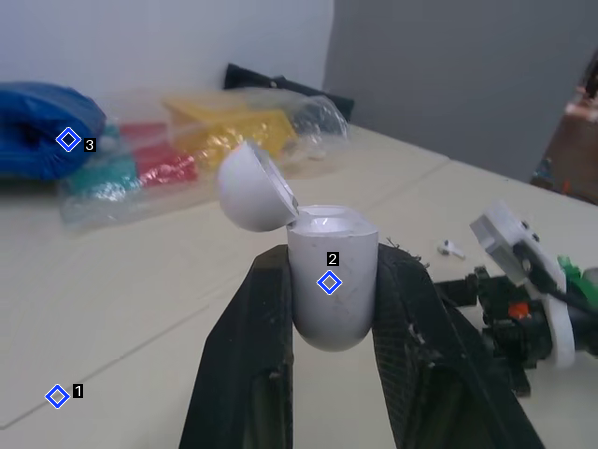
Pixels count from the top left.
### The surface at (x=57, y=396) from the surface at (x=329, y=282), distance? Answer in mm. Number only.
226

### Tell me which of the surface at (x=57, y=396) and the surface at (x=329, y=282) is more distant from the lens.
surface at (x=57, y=396)

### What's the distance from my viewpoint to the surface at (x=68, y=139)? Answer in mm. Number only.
356

